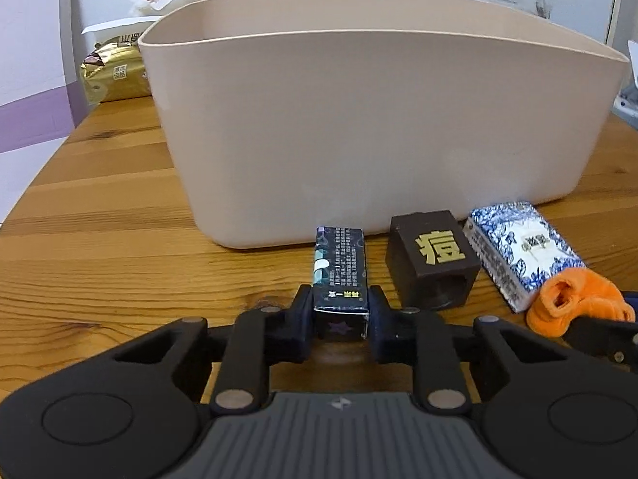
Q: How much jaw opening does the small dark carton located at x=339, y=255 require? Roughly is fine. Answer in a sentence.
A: Edge to edge, the small dark carton located at x=339, y=255 spans 2 cm.
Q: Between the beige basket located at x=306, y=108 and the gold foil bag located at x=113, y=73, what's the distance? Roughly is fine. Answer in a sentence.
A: The estimated distance from the gold foil bag located at x=113, y=73 to the beige basket located at x=306, y=108 is 38 cm.
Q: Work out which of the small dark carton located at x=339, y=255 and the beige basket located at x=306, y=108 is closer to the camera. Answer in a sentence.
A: Of the small dark carton located at x=339, y=255 and the beige basket located at x=306, y=108, the lower depth value goes to the beige basket.
